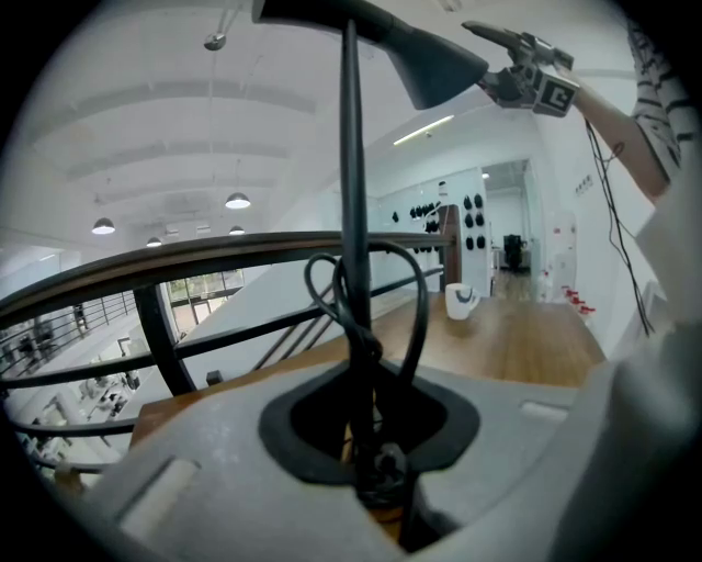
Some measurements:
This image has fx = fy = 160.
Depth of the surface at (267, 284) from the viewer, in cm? Somewhere near 198 cm.
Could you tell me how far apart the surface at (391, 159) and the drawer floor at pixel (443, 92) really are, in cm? I can't spot any drawer floor.
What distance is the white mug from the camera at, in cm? Roughly 48 cm.
